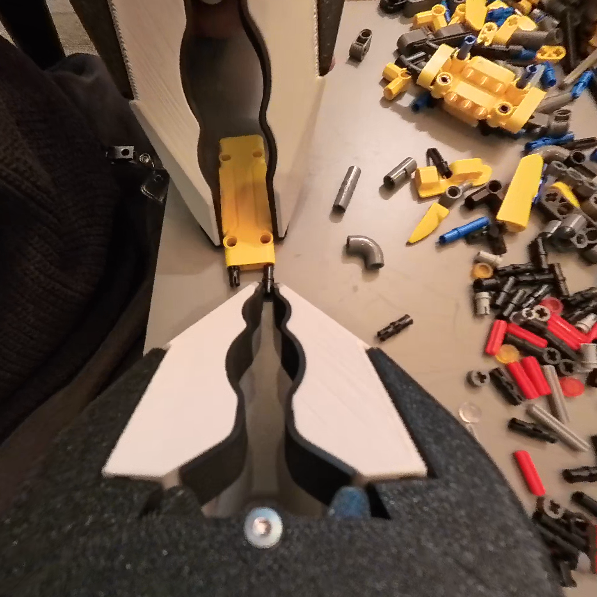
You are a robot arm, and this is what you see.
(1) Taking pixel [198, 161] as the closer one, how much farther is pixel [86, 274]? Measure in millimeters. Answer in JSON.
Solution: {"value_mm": 57}
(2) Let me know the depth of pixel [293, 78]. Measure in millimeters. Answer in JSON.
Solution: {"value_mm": 129}
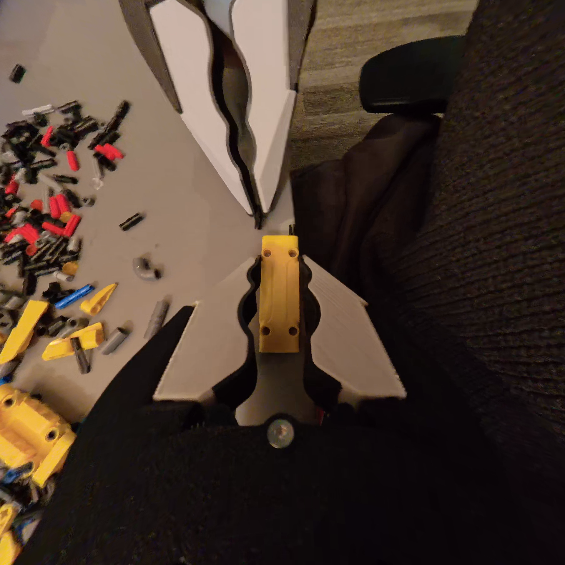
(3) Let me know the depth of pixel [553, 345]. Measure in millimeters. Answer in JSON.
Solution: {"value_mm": 86}
